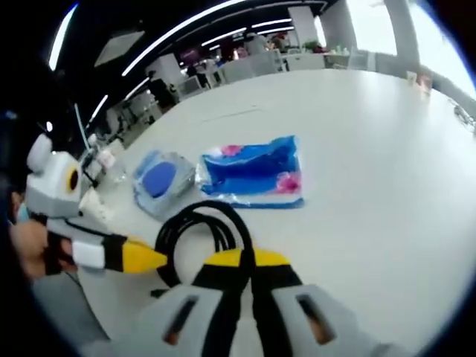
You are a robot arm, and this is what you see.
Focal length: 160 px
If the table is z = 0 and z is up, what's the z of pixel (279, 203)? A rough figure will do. 0 mm
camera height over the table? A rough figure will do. 138 mm
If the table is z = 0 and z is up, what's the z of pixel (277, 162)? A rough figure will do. 20 mm
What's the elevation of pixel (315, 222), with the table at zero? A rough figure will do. 0 mm
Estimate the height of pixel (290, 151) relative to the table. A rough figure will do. 31 mm
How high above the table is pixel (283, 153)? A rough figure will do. 30 mm
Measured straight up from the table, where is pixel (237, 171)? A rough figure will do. 16 mm
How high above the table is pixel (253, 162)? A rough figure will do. 25 mm
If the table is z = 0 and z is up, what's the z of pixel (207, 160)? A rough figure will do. 32 mm
